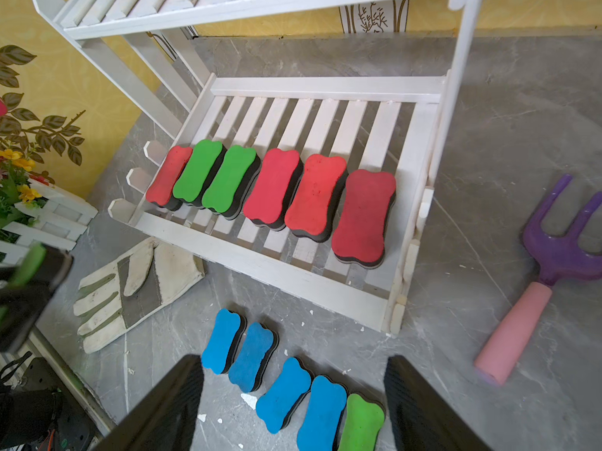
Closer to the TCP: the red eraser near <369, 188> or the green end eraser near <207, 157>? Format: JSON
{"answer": "red eraser"}
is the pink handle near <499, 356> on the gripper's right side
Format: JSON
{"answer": true}
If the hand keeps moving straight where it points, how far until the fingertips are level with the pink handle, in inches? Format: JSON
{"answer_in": 4}
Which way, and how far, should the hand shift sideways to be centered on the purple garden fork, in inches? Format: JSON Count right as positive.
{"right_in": 11}
